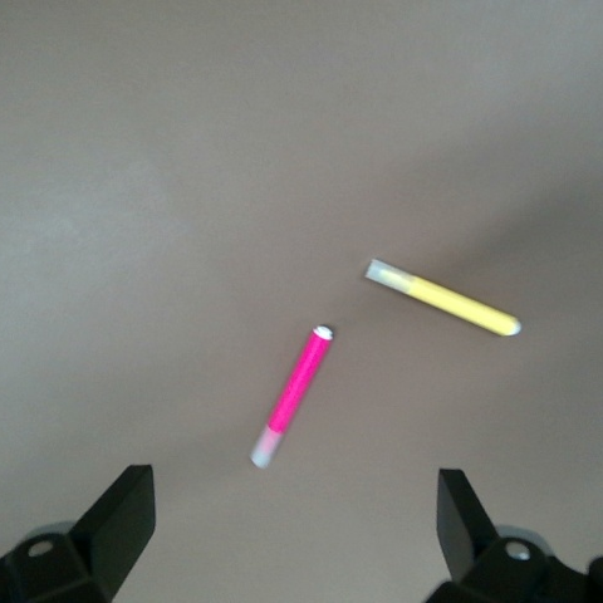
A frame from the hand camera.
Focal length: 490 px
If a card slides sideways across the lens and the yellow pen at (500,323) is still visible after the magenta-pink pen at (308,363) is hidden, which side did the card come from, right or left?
Left.
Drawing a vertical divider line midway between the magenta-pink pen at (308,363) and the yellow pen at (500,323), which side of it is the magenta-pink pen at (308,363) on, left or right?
Left.
